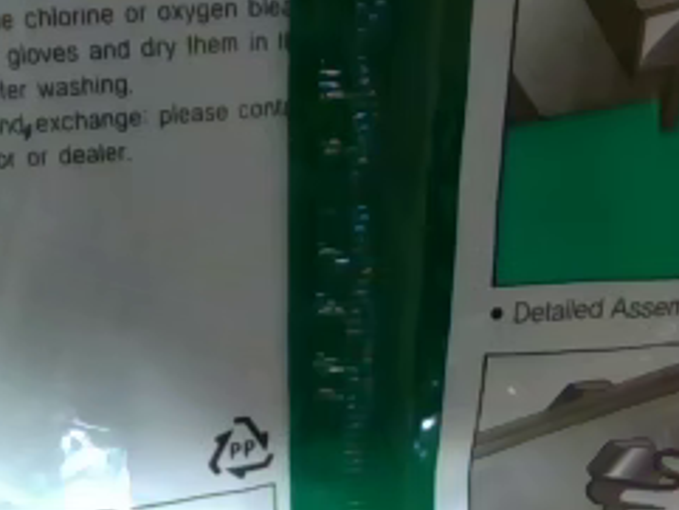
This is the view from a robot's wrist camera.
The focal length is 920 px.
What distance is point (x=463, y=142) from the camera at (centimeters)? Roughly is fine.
Point (x=463, y=142) lies at roughly 11 cm from the camera.
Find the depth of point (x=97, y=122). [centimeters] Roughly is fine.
Measured from the camera, point (x=97, y=122) is 10 cm away.
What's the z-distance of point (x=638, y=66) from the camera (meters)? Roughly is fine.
The distance from the camera to point (x=638, y=66) is 0.11 m.
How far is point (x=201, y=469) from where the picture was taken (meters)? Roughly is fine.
Along the camera's viewing axis, point (x=201, y=469) is 0.11 m out.
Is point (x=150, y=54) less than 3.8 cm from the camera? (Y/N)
N
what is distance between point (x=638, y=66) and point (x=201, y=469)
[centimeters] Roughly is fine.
Point (x=638, y=66) and point (x=201, y=469) sit about 7 cm from each other.
